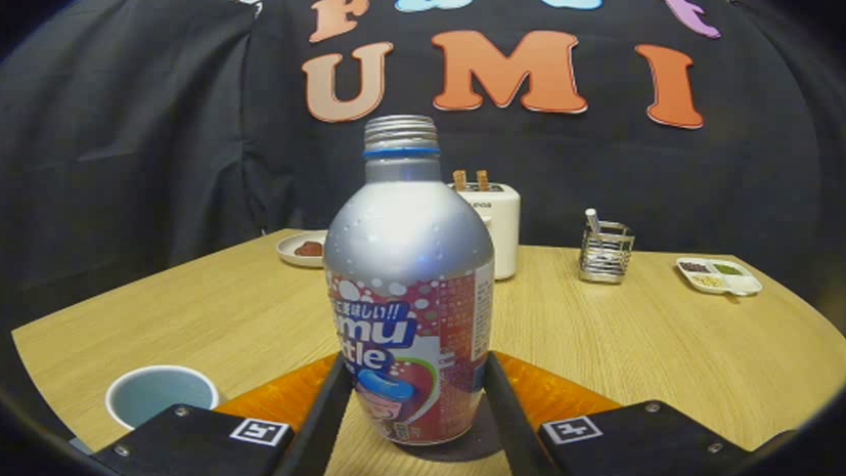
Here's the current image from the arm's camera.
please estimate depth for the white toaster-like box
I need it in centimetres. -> ~49.6 centimetres
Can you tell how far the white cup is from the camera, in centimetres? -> ~15.4 centimetres
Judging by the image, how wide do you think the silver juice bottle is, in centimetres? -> ~5.8 centimetres
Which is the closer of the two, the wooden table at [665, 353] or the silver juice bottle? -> the silver juice bottle
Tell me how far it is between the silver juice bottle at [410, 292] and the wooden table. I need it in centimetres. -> ~37.9 centimetres
